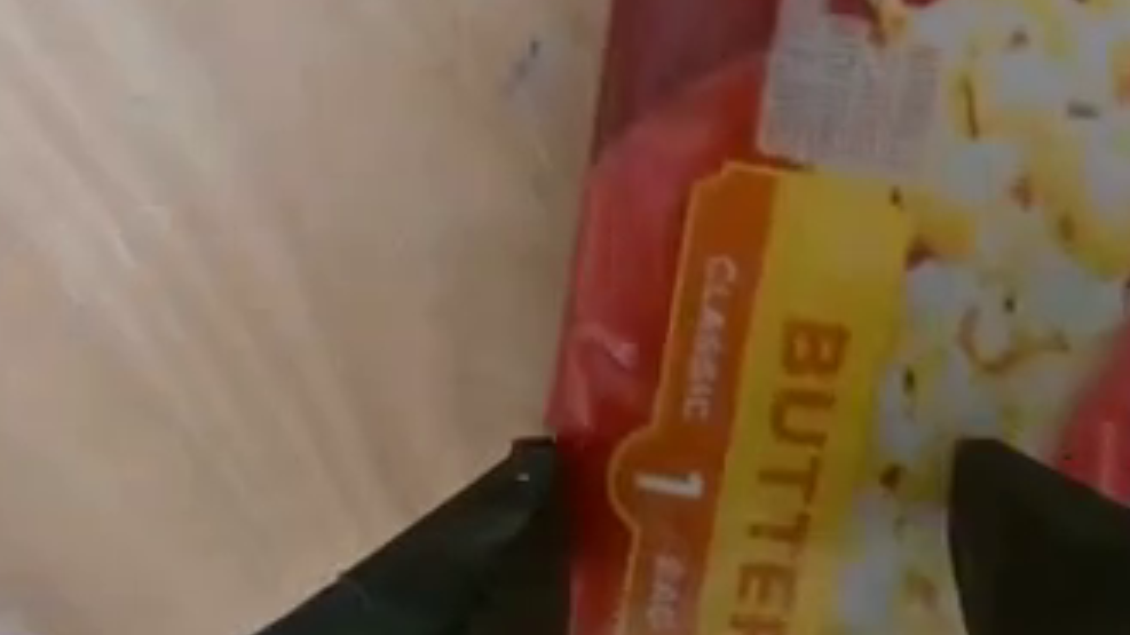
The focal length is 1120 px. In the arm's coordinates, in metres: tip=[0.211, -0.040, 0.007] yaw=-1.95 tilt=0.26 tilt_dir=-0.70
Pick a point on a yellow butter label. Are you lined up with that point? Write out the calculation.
Yellow butter label: pixel (767, 492)
Spot straight below the gripper: (777, 507)
Error right in the picture ≈ -0.002 m
Error up in the picture ≈ 0.002 m
Picture right, in the arm's axes = (cos(yaw), sin(yaw)) = (cos(-1.95), sin(-1.95)) = (-0.370, -0.929)
Picture up, in the arm's axes = (-sin(yaw), cos(yaw)) = (0.929, -0.370)
Move = error right × picture right + error up × picture up = -0.002 × (-0.370, -0.929) + 0.002 × (0.929, -0.370) = (0.003, 0.001) m
Target = tip + move = (0.211, -0.040) + (0.003, 0.001) = (0.214, -0.039) m
Length of the move = √(0.003² + 0.001²) = 0.003 m
Lined up (within 0.02 m)? 0.003 < 0.02, so yes
